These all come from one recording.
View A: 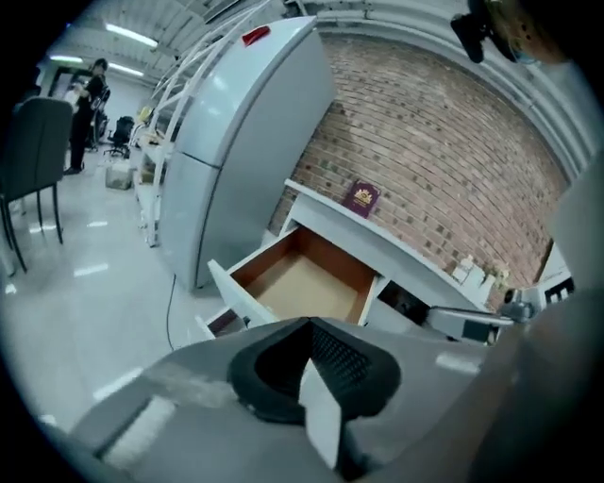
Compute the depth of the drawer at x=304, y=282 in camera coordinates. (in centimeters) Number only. 41.1
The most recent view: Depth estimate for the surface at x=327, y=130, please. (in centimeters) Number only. 79.1
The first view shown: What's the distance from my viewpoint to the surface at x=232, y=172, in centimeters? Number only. 50.4
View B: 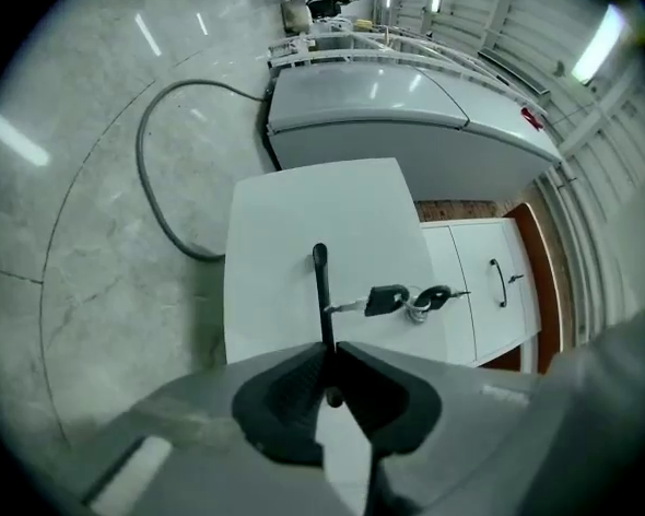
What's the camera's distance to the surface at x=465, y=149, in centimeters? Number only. 44.3
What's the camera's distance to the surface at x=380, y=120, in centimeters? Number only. 39.1
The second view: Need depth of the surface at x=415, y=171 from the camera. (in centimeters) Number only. 59.5
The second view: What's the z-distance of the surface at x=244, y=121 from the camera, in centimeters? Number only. 32.6
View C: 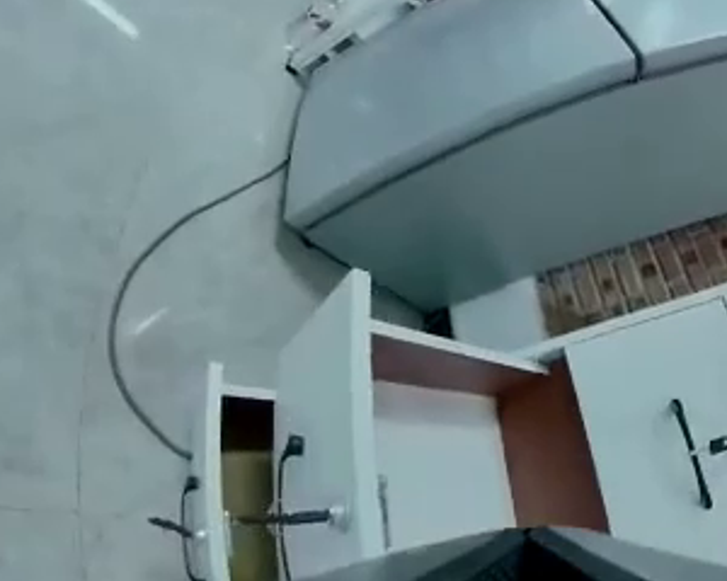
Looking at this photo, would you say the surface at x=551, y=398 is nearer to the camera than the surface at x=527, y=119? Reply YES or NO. YES
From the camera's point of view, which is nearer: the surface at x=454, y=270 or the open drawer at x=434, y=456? open drawer at x=434, y=456
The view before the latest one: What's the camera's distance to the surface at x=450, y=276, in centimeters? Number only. 27.8
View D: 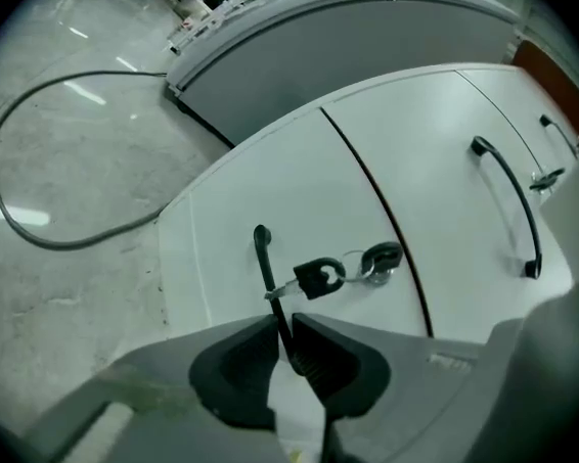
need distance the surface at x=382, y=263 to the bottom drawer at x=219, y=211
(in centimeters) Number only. 14.1
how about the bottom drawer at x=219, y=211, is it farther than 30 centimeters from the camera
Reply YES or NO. NO
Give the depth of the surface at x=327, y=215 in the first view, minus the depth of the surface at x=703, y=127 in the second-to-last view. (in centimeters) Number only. -6.8
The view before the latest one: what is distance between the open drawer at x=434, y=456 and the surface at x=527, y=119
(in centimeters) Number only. 48.9
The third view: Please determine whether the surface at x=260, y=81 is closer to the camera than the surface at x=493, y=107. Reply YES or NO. NO
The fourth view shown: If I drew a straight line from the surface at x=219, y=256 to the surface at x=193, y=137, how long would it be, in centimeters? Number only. 39.8
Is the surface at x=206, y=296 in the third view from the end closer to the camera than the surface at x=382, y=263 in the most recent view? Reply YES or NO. NO
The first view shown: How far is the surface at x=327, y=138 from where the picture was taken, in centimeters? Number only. 79.9
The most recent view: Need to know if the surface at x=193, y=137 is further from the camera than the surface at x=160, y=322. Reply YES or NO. YES
